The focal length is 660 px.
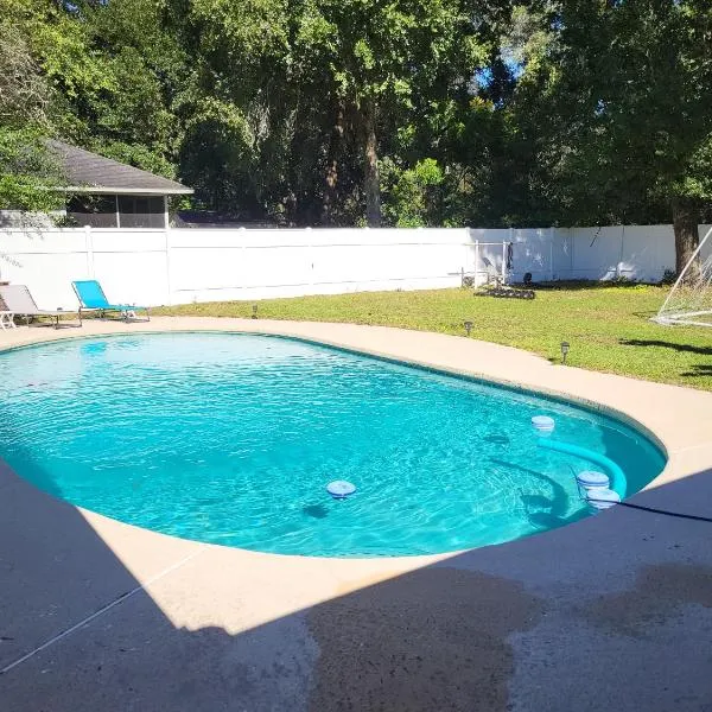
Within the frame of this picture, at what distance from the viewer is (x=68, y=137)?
88.0ft

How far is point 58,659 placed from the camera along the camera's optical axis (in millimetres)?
2867

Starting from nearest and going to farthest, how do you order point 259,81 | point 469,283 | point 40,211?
point 40,211 → point 469,283 → point 259,81

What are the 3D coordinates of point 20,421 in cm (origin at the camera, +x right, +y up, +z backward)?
(-418, -82, -827)

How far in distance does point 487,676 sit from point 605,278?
79.7ft

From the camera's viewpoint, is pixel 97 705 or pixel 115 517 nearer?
pixel 97 705

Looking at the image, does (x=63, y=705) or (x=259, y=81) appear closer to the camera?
(x=63, y=705)

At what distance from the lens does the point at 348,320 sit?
14891mm

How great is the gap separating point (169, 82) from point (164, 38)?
1919 mm

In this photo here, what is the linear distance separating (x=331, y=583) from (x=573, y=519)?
2971mm

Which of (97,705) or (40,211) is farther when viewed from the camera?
(40,211)

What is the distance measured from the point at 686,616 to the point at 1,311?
14.0 m

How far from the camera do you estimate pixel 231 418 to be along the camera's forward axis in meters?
8.43

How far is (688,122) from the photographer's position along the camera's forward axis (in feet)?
59.1

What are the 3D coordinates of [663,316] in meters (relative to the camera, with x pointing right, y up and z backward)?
(6.54, 0.84, -14.09)

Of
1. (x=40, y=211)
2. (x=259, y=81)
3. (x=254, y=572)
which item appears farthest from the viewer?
(x=259, y=81)

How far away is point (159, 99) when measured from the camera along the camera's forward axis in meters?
30.1

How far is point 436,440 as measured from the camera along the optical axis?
776cm

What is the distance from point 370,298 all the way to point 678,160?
9.56m

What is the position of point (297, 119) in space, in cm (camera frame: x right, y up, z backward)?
(-269, 1083, -3036)

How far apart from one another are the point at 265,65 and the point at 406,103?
588 cm

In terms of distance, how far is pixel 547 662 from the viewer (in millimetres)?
2854

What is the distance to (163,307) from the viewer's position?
17.1m
